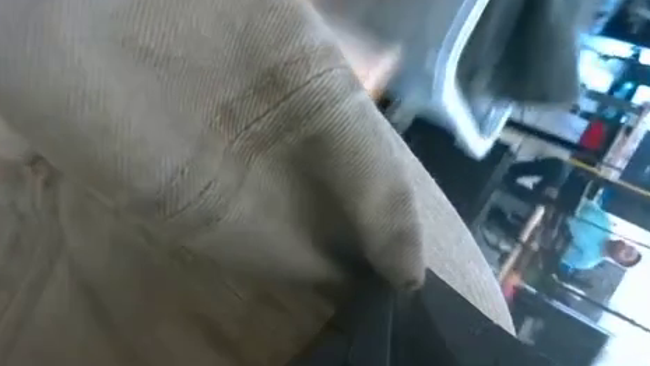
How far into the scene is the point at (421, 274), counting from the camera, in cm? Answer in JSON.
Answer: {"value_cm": 9.4}
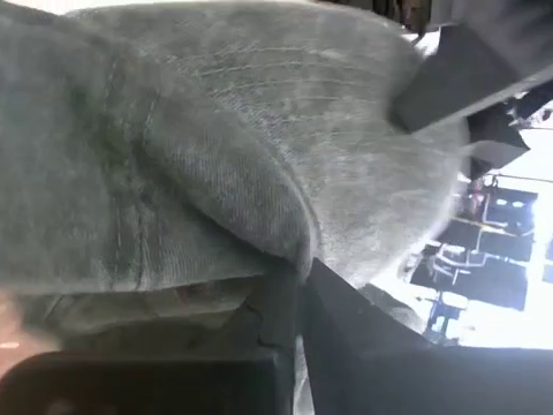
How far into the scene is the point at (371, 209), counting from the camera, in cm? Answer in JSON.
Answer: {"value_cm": 14.1}
